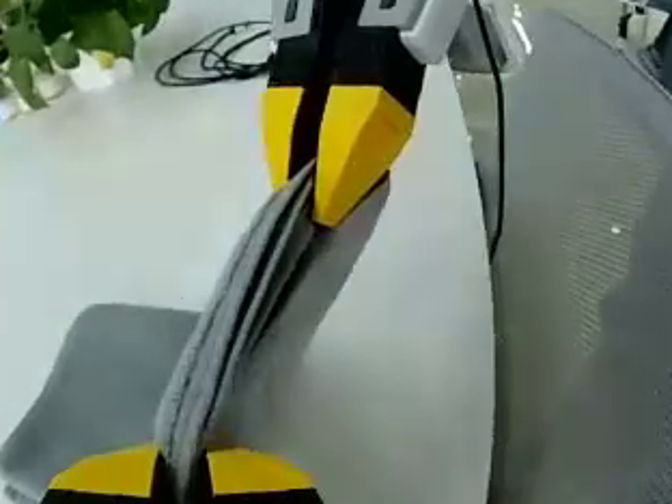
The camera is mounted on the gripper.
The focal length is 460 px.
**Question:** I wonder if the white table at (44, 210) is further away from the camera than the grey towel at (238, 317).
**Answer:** yep

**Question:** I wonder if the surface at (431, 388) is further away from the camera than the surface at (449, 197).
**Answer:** nope

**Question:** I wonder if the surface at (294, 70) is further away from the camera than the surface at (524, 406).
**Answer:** nope

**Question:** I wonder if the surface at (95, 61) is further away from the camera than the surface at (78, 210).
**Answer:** yep

